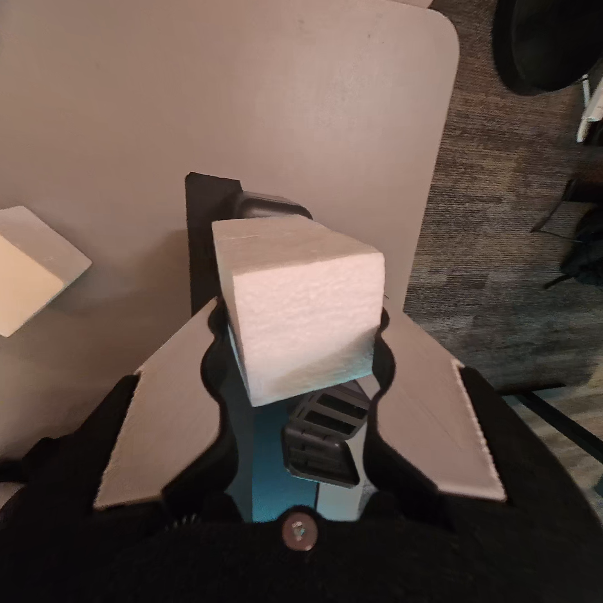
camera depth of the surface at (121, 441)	0.068 metres
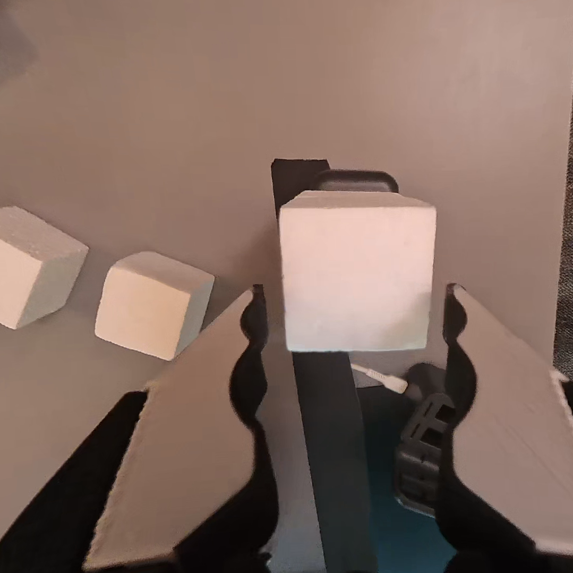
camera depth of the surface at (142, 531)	0.064 metres
